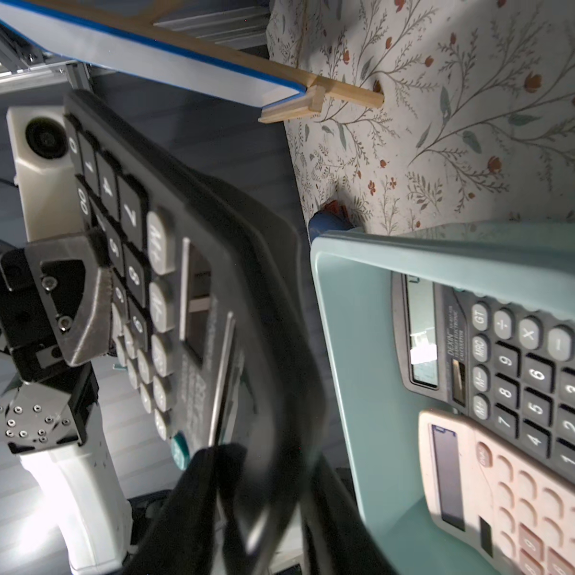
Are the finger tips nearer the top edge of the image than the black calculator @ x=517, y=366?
no

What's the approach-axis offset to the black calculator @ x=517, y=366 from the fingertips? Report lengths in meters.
0.088

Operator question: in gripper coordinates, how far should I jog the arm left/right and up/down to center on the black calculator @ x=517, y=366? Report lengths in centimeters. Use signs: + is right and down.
[14.9, 3.8]

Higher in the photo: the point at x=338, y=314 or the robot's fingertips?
the point at x=338, y=314

